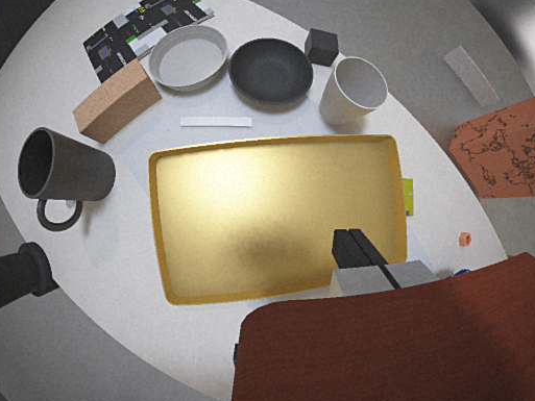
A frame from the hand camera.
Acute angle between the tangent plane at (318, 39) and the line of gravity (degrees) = 90
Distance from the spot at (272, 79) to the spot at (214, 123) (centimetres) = 9.7
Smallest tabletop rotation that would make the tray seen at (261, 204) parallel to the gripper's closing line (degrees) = 6
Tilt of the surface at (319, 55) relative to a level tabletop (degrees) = 90
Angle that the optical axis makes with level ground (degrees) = 84
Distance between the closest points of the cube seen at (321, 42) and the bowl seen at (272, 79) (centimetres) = 0.7
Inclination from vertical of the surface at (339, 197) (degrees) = 90
